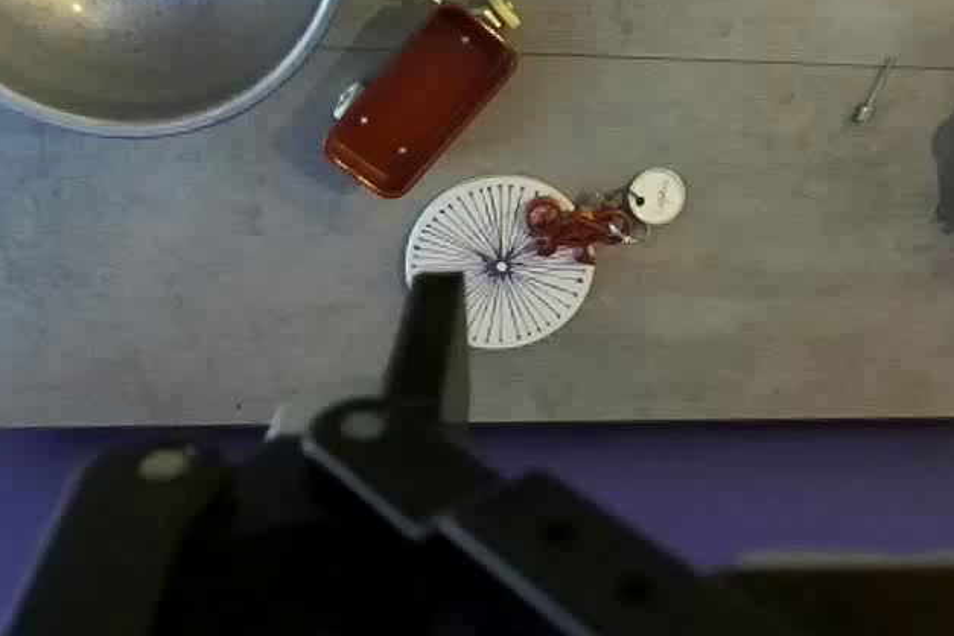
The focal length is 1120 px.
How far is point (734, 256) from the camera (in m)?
0.636
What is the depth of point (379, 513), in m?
0.103
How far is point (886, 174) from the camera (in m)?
0.628
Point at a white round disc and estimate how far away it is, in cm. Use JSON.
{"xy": [469, 238], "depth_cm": 60.4}
